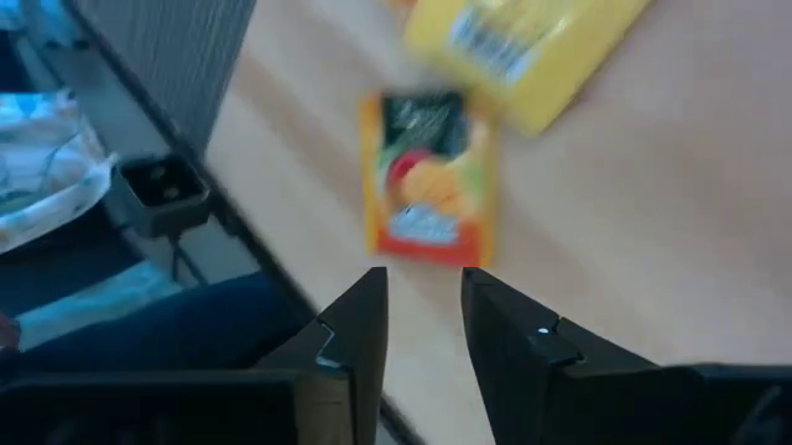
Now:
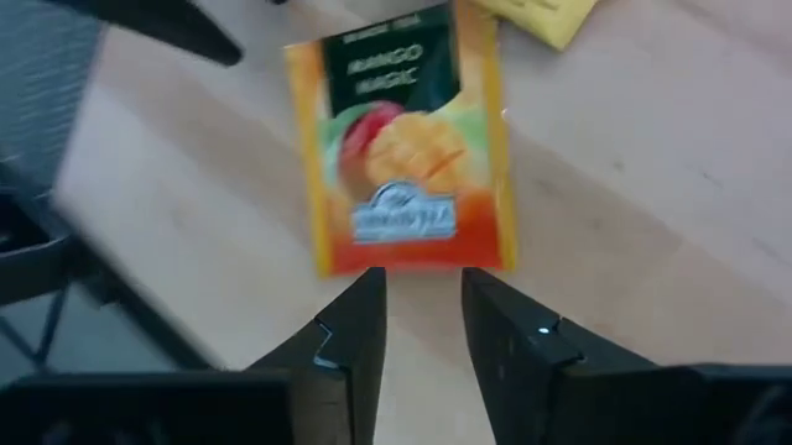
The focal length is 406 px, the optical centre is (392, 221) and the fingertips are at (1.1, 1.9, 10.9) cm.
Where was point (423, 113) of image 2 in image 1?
[444, 159]
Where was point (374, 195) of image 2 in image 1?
[406, 208]
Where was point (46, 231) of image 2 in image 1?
[198, 186]
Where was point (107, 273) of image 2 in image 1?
[234, 216]
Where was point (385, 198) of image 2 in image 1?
[413, 211]
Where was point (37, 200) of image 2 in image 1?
[195, 164]
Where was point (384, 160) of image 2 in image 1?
[415, 186]
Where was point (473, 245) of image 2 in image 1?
[465, 252]
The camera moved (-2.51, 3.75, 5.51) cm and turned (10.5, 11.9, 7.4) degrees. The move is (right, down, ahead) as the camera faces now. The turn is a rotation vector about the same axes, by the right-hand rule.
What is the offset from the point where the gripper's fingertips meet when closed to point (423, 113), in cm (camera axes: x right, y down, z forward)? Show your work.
In image 1: (444, 159)
Lens distortion: small
Corrected for the turn = (444, 159) rotated by (-10.5, -11.9, -7.4) degrees = (356, 233)
Shift in y = 233 - 113 = 120 px
Pixels from centre = 233 - 221 = 12 px
Depth = (focal length * move down - pixels from centre * move ahead) / shift = (406 * 3.75 - 12 * 5.51) / 120 = (1522.5 - 66.12) / 120 = 1456.38 / 120 = 12.1 cm
Right of the camera = (x - centre x) * depth / focal length = (423 - 392) * 12.1 / 406 = 0.9 cm
Down from the camera = (y - centre y) * depth / focal length = (113 - 221) * 12.1 / 406 = -3.2 cm
From the fingertips = (right, down, depth) - fingertips = (0.9, -3.2, 12.1) - (1.1, 1.9, 10.9) = (-0.2, -5.1, 1.2) cm
Would closing now pinch that exact spot? no
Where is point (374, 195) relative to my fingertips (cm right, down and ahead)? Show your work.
In image 1: (406, 208)
Lens distortion: small
Corrected for the turn = (406, 208) rotated by (-10.5, -11.9, -7.4) degrees = (324, 287)
Shift in y = 287 - 195 = 92 px
Pixels from centre = 287 - 221 = 66 px
Depth = (focal length * move down - pixels from centre * move ahead) / shift = (406 * 3.75 - 66 * 5.51) / 92 = (1522.5 - 363.66) / 92 = 1158.84 / 92 = 12.6 cm
Right of the camera = (x - centre x) * depth / focal length = (374 - 392) * 12.6 / 406 = -0.6 cm
Down from the camera = (y - centre y) * depth / focal length = (195 - 221) * 12.6 / 406 = -0.8 cm
From the fingertips = (right, down, depth) - fingertips = (-0.6, -0.8, 12.6) - (1.1, 1.9, 10.9) = (-1.7, -2.7, 1.7) cm
Would closing now pinch that exact spot? no
